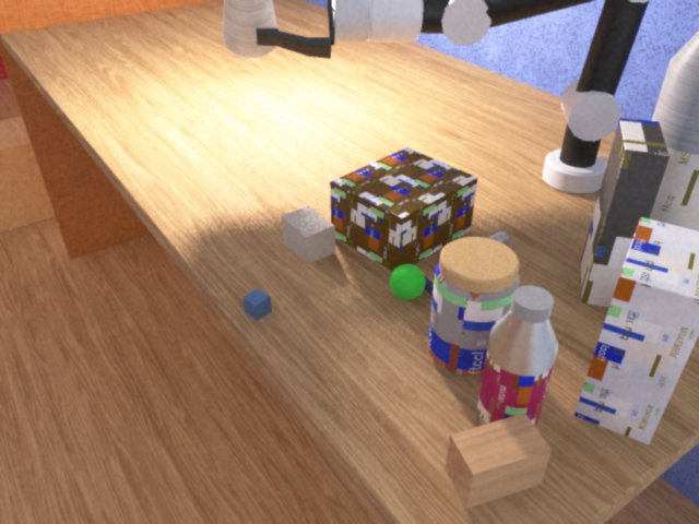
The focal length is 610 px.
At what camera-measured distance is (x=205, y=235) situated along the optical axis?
796 millimetres

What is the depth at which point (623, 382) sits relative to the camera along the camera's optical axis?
0.51 metres

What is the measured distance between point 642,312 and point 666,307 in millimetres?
18

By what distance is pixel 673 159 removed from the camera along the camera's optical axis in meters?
0.65

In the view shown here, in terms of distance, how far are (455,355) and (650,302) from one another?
182mm

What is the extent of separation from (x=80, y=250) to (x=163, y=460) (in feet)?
2.95

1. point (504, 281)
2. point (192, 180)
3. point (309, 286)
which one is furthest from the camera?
point (192, 180)

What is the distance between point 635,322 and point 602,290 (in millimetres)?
202

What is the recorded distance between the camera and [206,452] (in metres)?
1.36

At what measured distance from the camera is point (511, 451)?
470 millimetres

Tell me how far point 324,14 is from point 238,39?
3.105ft

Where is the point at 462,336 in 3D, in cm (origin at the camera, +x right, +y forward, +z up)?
(10.4, 56.0, -6.9)

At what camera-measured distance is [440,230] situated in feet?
2.46

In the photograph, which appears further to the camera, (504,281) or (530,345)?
(504,281)

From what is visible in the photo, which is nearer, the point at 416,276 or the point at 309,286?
the point at 416,276

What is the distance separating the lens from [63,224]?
1.89m

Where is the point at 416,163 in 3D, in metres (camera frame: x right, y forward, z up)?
(0.087, 0.788, 0.128)

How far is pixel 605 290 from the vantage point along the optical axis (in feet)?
2.18

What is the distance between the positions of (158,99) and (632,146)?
0.90m

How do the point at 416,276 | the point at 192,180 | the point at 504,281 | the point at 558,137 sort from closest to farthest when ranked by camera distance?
the point at 504,281
the point at 416,276
the point at 192,180
the point at 558,137

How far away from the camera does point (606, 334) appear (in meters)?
0.49

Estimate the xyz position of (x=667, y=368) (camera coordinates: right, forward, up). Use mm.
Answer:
(251, 479, -84)

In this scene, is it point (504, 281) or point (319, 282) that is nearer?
point (504, 281)
